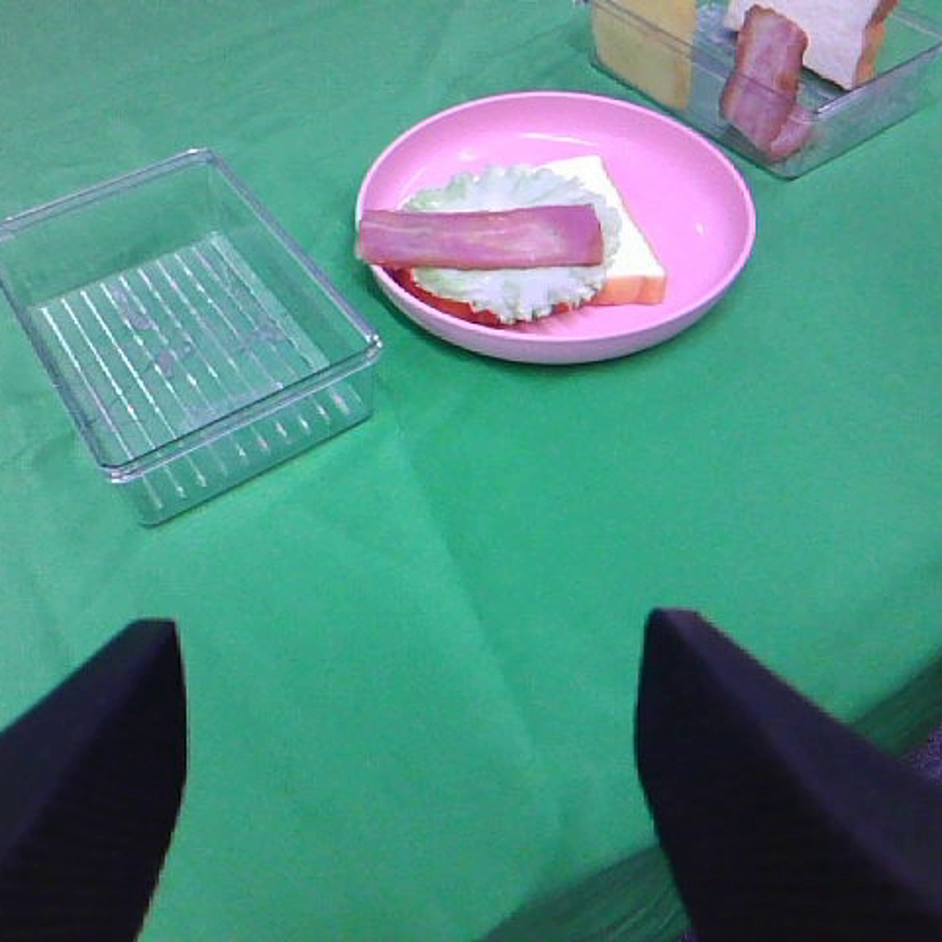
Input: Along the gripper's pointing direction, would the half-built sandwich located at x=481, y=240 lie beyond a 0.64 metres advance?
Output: No.
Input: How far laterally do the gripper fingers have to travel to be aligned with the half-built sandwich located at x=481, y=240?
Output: Right 1.8 inches.
